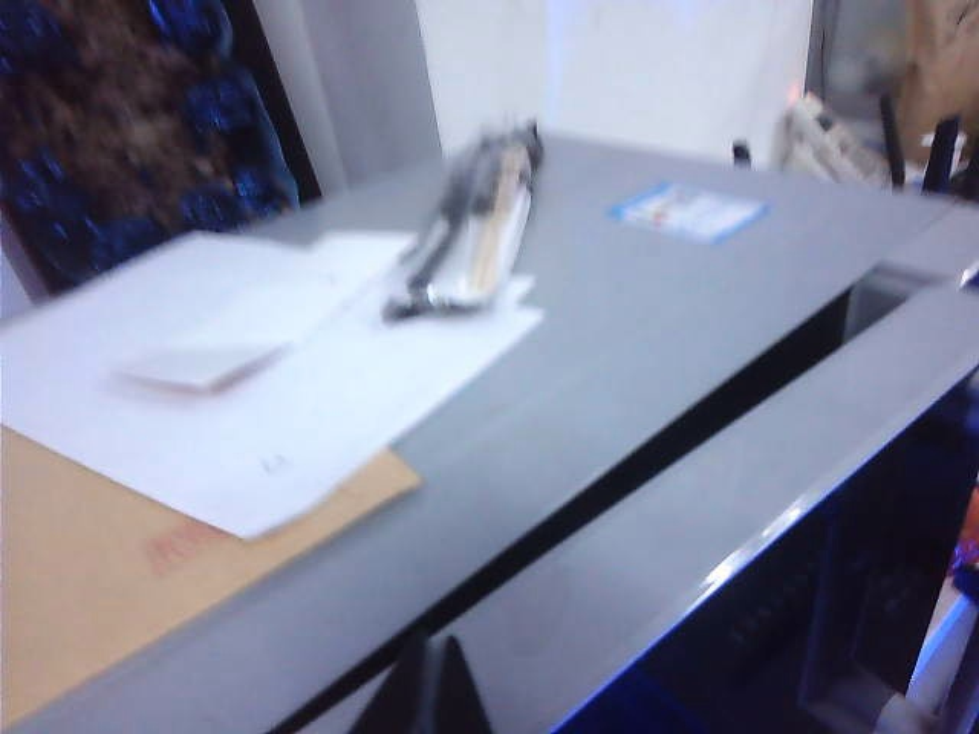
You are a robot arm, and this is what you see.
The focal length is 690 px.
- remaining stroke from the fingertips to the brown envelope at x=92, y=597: 58 millimeters.
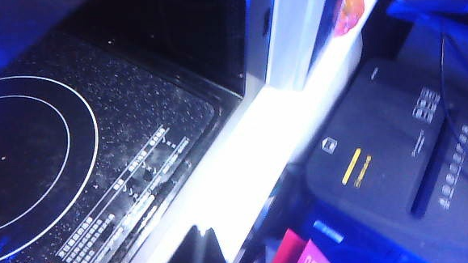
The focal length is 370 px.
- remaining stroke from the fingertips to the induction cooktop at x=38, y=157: 144 millimeters.
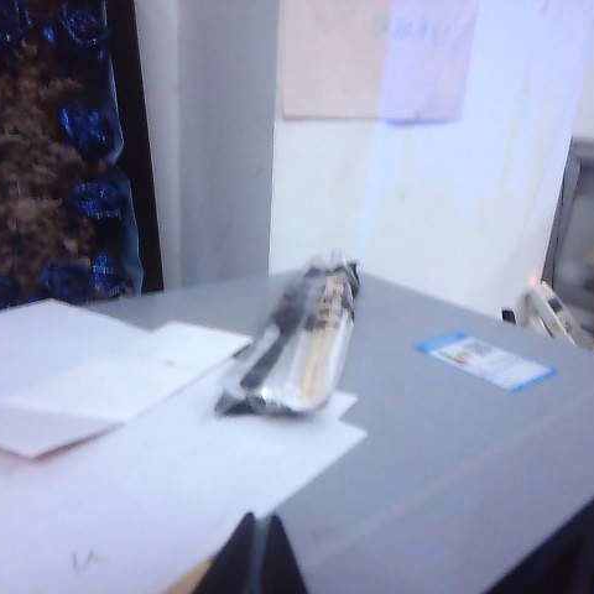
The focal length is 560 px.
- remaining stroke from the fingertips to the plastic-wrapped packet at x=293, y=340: 182 millimeters.
